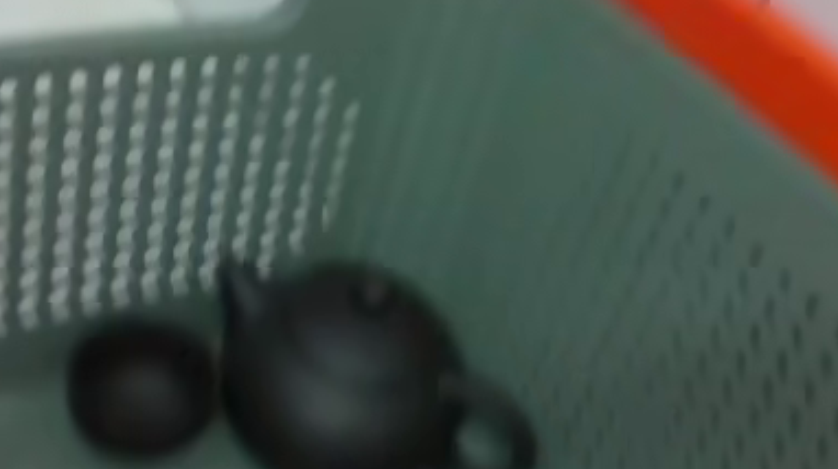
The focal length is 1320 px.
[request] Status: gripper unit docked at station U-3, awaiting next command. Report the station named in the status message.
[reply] The station is U-3.
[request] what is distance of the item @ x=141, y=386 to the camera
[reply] Roughly 16.8 inches.
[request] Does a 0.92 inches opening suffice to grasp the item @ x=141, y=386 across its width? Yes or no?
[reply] No.
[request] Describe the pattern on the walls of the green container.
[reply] Rows of small holes
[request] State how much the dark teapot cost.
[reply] I can't tell what the teapot cost from a photo.
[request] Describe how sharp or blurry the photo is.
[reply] The photo is blurry, with soft edges on everything in view.
